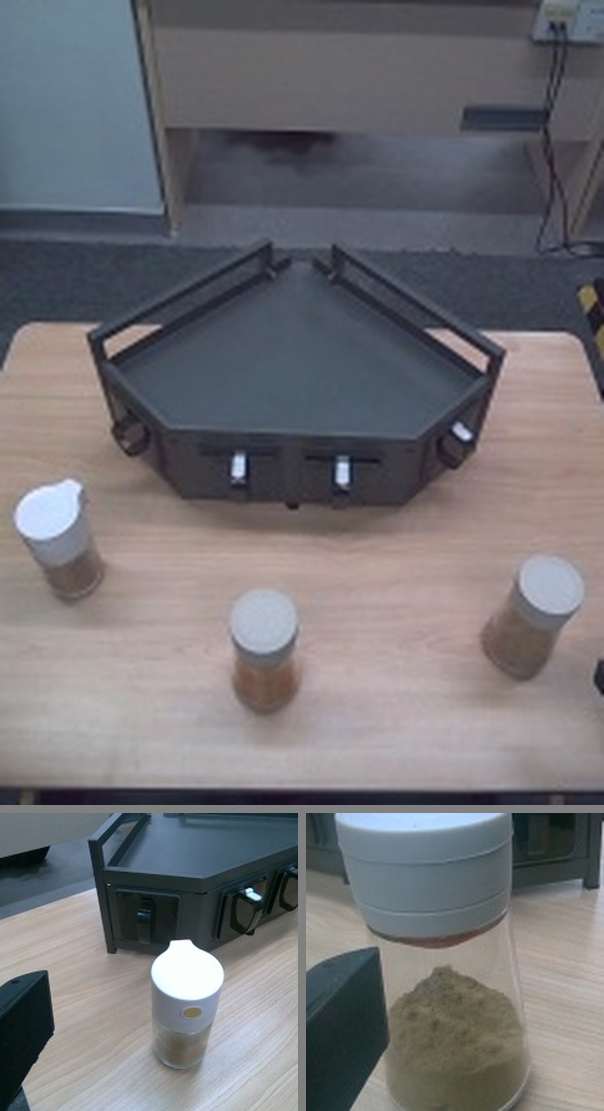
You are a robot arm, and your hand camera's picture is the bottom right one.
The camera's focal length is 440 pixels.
The flat-capped jar at <439, 958> is how far from the camera? No need to be exact. Say it as you would aloud.
=> Fifteen centimetres
depth of point <348, 910>
No need to be exact. Say it as you would aloud.
=> Forty-two centimetres
Depth estimate for point <509, 854>, please. No need to be exact. Say it as you would aloud.
=> Fourteen centimetres
Is point <431, 917> more distant from the camera than 6.1 centimetres? (Y/N)
=> Y
What depth does the camera see point <396, 1104> at? No need to be exact. Say it as you would aloud.
=> Twenty centimetres
